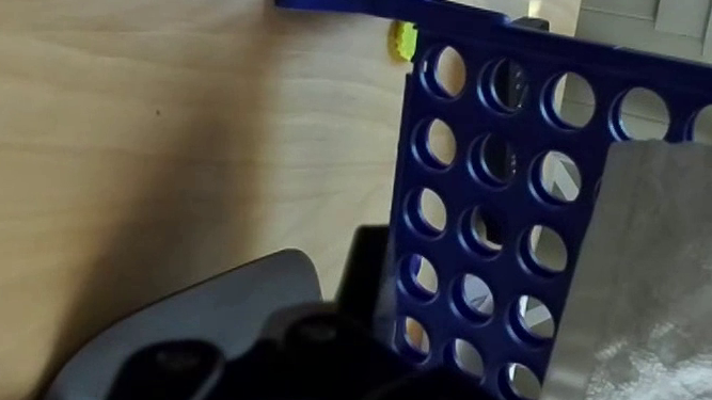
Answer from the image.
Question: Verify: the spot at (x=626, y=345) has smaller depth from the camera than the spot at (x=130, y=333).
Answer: Yes

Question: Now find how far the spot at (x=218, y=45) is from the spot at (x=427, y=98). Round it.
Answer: About 0.10 meters

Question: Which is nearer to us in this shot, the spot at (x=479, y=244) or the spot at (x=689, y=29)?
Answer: The spot at (x=479, y=244)

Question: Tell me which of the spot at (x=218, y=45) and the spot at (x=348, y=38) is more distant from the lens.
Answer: The spot at (x=348, y=38)

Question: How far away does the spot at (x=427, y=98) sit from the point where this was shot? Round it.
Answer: About 0.36 meters

